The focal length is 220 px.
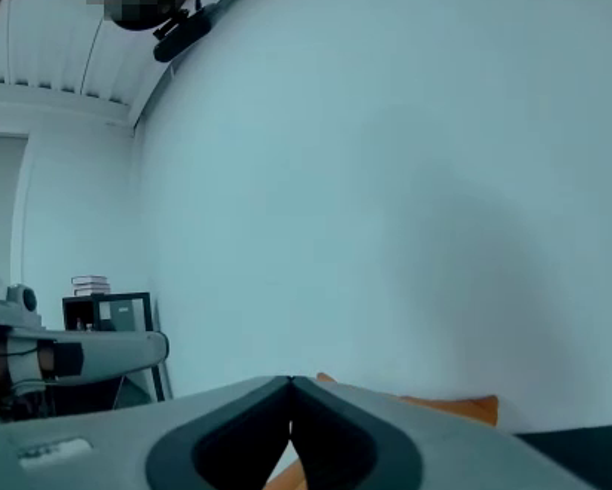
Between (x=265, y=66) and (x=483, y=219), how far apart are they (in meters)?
0.899

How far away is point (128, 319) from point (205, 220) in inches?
38.51

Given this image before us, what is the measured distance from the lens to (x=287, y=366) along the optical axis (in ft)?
2.054

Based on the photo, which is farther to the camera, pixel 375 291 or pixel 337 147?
pixel 337 147

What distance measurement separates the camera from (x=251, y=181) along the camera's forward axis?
0.758 metres

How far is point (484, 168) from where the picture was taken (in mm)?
371

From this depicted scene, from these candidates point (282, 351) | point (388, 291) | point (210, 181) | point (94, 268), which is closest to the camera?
point (388, 291)

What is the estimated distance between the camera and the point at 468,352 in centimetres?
36.5

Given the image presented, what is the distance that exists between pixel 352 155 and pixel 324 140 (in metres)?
0.103

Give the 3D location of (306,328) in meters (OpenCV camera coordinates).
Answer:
(0.004, 0.232, 0.594)

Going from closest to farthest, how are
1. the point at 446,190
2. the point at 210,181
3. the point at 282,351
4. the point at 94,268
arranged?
the point at 446,190
the point at 282,351
the point at 210,181
the point at 94,268

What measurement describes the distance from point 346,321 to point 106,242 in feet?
6.673

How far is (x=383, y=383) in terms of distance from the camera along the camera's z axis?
457 mm

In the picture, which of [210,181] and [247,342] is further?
[210,181]

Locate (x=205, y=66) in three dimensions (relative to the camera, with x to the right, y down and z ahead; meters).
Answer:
(-0.566, -1.073, 1.074)

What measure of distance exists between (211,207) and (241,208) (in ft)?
0.685

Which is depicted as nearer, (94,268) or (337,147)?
(337,147)

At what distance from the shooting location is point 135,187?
1702 mm

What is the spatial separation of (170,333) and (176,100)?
1.577m

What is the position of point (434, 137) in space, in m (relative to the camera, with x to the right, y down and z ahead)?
(0.274, -0.232, 0.429)

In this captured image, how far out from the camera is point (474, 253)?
37.9 cm

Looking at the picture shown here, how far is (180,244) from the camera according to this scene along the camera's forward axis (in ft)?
3.550

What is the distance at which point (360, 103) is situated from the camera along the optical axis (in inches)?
20.94
